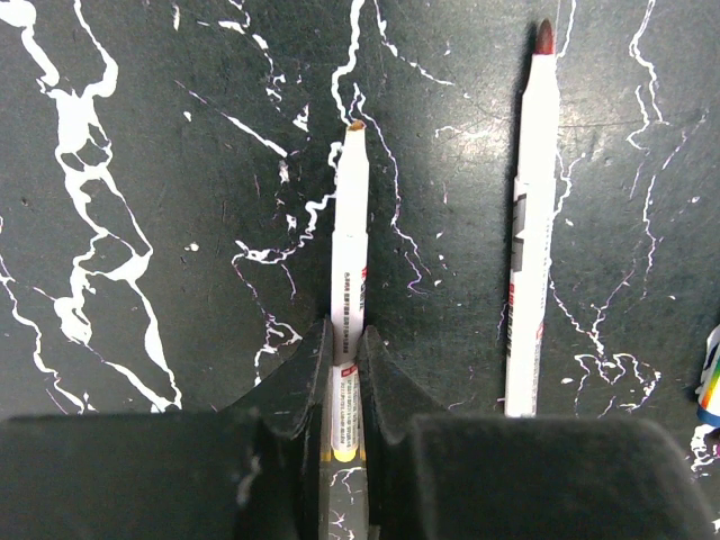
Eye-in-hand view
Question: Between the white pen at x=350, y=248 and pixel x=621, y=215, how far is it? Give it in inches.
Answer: 3.0 inches

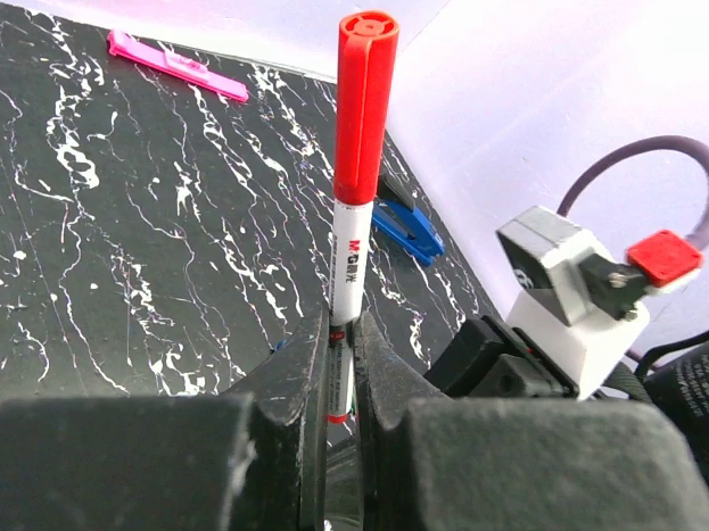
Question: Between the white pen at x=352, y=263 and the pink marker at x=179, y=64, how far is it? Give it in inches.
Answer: 18.4 inches

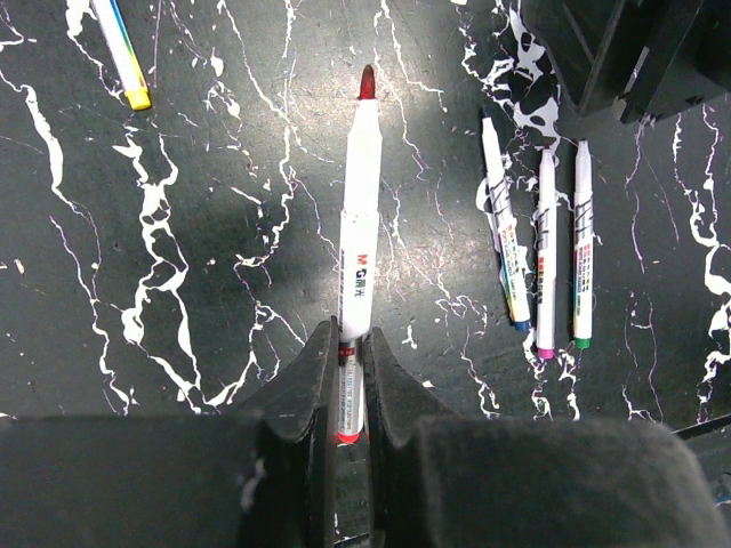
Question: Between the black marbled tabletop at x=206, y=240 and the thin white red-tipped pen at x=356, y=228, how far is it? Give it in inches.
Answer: 5.9 inches

